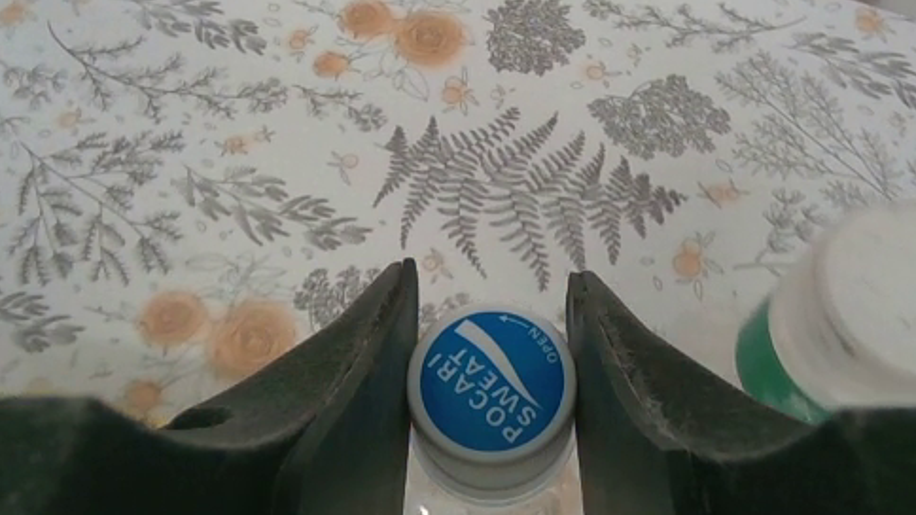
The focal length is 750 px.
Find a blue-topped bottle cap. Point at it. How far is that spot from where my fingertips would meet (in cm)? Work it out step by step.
Where the fingertips would meet: at (494, 286), depth: about 14.9 cm
Blue-topped bottle cap: at (493, 372), depth: about 12.6 cm
Ahead = object depth - fingertip depth = 12.6 - 14.9 = -2.3 cm
Right of the fingertips: about 0.0 cm
Down from the fingertips: about 1.2 cm
Straight-line distance = sqrt(ahead^2 + right^2 + down^2) = sqrt((-2.3)^2 + 0.0^2 + 1.2^2) = 2.6 cm
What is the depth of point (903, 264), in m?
0.146
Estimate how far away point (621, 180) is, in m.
0.388
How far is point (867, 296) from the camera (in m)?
0.144
